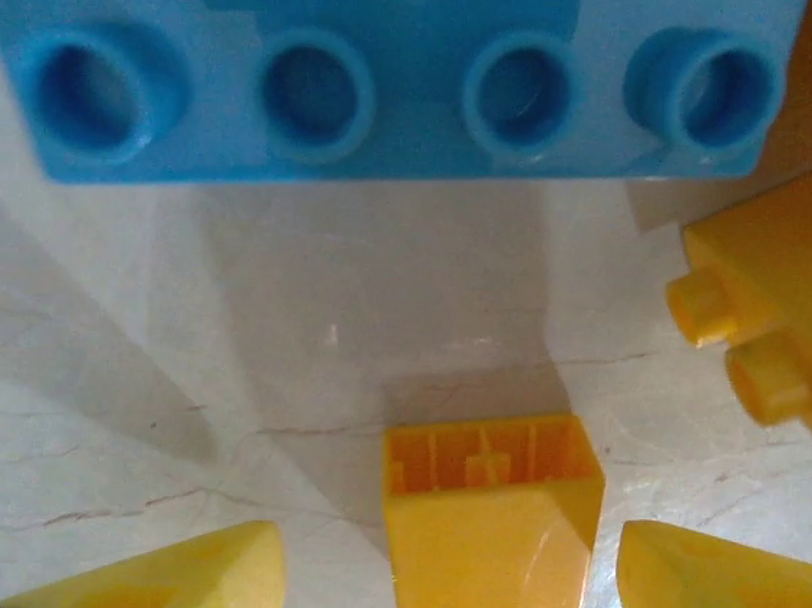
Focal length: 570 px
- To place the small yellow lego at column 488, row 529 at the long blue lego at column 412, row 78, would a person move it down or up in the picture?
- up
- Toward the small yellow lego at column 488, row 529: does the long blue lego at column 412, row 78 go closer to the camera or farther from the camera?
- farther
